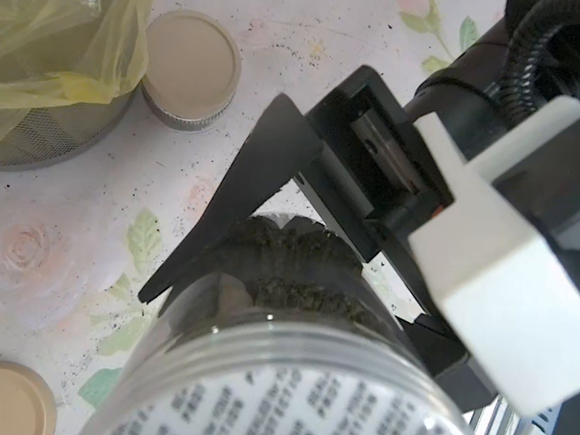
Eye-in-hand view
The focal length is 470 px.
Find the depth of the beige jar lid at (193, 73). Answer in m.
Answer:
roughly 0.365 m
